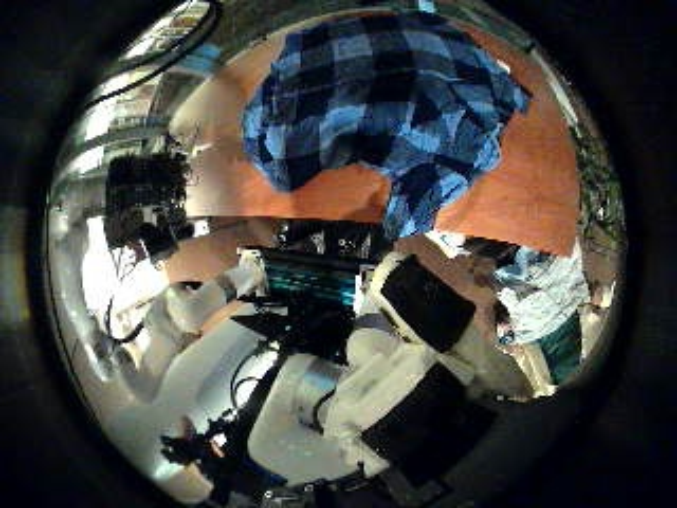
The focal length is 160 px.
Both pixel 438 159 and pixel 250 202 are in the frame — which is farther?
pixel 250 202

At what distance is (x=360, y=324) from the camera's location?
27.4cm

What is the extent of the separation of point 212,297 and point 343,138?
0.51 meters

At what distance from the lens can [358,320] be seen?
292 millimetres

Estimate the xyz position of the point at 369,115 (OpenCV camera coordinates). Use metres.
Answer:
(0.067, -0.248, 0.235)

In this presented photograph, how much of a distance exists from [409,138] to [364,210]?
15.8cm

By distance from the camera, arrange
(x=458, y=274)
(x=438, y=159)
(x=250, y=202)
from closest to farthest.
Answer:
(x=438, y=159) < (x=250, y=202) < (x=458, y=274)

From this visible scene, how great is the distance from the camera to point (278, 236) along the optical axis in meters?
0.54

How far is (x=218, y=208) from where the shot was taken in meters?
0.47

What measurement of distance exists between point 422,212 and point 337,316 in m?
0.38

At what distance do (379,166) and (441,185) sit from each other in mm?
114

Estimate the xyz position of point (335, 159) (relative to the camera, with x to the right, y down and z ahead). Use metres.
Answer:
(0.005, -0.172, 0.281)

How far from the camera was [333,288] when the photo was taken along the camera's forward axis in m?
0.46

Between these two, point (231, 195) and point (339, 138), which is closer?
point (339, 138)

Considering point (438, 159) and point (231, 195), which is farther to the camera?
point (231, 195)

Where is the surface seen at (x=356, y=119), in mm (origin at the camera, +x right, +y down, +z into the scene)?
(44, -244, 244)

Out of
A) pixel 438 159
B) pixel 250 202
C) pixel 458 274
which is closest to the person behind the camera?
pixel 438 159

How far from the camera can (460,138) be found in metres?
0.19

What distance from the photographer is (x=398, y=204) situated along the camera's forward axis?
272 mm

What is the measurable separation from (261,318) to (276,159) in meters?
0.51

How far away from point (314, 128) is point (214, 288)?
1.599ft

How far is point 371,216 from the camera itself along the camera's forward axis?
0.31 metres

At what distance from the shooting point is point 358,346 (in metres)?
0.23
